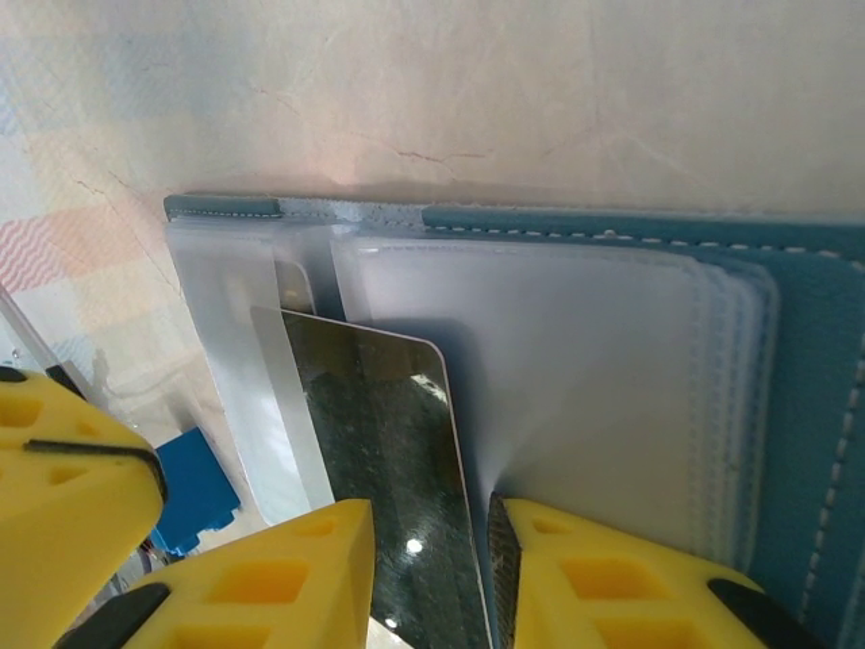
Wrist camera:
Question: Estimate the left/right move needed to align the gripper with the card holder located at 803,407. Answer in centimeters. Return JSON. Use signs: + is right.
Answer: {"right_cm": 3.9}

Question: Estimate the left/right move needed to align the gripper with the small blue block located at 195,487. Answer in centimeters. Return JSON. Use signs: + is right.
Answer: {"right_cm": -9.6}

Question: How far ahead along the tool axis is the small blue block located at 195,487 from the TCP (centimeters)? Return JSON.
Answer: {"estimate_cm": 9.7}

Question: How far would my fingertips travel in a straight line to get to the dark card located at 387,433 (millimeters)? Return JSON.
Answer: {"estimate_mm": 18}

